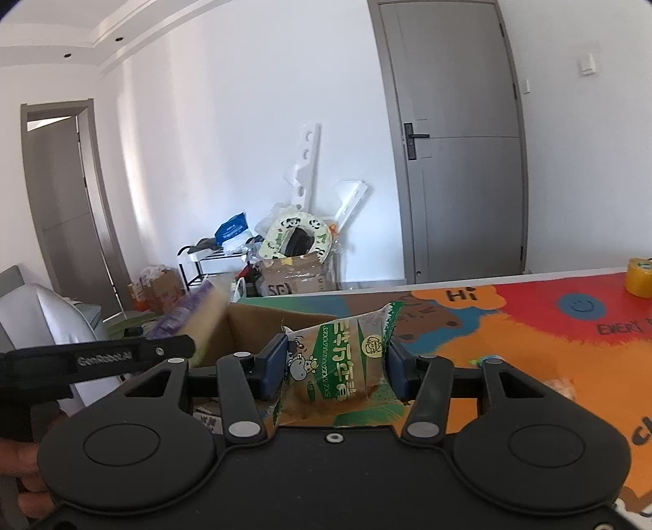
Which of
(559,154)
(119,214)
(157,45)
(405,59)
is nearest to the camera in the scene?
(559,154)

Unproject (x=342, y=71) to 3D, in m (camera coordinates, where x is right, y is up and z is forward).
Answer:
(0.047, 1.226, 1.606)

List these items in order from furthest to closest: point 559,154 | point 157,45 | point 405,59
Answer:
point 157,45
point 405,59
point 559,154

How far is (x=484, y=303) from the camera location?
45.9 cm

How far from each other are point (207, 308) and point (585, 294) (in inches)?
22.60

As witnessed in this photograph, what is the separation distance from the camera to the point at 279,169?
1.912m

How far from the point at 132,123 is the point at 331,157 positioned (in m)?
1.785

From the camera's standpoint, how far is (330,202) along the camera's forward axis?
1.924 meters

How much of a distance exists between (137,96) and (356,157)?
1.942 metres

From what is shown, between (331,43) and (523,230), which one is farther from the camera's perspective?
(523,230)

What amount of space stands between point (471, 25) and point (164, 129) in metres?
2.322

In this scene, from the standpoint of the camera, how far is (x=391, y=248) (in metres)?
1.986

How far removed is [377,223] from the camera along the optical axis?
6.364ft

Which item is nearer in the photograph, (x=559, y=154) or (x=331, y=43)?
(x=559, y=154)

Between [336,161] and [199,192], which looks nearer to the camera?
[336,161]

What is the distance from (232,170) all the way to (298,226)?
735 mm

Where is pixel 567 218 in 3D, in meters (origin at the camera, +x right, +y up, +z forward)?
(1.163, 0.255, 1.186)

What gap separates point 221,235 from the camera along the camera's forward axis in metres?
2.008

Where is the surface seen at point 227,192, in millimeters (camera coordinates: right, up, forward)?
(-768, 549, 2038)

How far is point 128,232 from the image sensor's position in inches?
90.26

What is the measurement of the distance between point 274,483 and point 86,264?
3.005 meters

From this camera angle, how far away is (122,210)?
2.210 meters

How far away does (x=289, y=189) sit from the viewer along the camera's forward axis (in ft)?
6.406
